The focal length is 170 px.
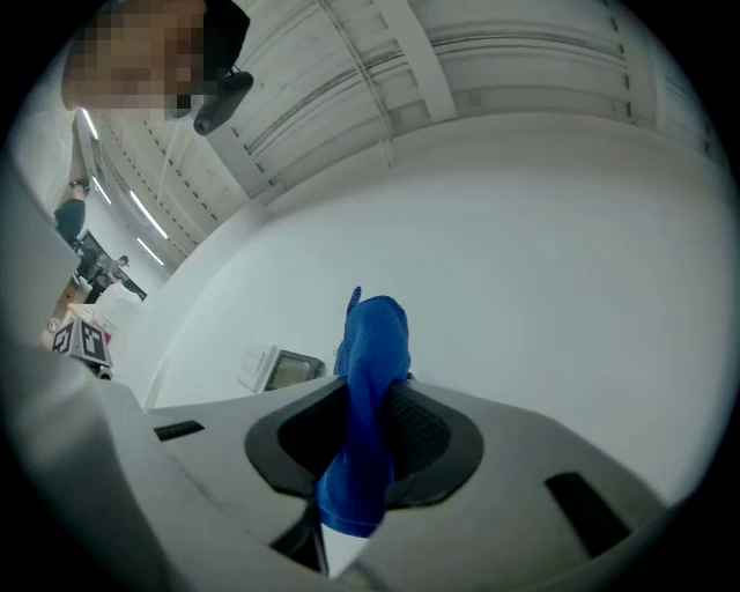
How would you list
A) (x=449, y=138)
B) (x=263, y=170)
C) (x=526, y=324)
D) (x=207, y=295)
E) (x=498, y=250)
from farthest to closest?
(x=263, y=170)
(x=207, y=295)
(x=449, y=138)
(x=498, y=250)
(x=526, y=324)

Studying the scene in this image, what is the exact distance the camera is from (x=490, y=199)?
0.301 m

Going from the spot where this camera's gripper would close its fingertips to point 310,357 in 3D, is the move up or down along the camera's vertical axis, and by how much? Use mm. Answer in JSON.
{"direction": "down", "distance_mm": 36}

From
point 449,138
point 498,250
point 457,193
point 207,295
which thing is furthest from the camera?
point 207,295

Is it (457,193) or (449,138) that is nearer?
(457,193)

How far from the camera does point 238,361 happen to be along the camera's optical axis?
312mm

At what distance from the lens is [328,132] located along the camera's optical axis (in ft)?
3.738

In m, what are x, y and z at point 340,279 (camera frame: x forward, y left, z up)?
(0.336, 0.057, 0.026)

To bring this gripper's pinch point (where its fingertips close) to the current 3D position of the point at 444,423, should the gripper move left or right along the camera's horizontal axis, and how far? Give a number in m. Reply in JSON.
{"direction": "right", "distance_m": 0.037}

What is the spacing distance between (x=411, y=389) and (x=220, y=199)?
3.268 metres

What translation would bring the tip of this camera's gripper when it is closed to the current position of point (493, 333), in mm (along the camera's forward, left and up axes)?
(48, -133, 11)

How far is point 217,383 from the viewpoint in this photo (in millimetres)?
297

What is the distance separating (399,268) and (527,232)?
0.216 metres

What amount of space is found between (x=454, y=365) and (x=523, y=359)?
66mm

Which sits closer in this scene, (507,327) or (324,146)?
(507,327)

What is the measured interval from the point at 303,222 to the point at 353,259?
53.8 centimetres

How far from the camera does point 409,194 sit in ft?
1.535

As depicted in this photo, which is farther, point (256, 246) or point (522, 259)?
point (256, 246)

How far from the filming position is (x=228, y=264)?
1.090m

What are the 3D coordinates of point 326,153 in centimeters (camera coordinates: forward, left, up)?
(129.3, 38.6, 124.8)

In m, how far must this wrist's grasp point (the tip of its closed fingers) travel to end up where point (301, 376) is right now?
0.148

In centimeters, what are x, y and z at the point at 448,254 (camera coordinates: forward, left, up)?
(25.6, -12.2, 5.9)

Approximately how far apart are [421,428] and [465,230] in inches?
11.97

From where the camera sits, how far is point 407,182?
55.1cm

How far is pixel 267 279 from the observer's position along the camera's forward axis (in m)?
0.508

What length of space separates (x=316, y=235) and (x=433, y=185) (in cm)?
40.2

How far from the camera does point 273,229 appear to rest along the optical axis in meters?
1.001
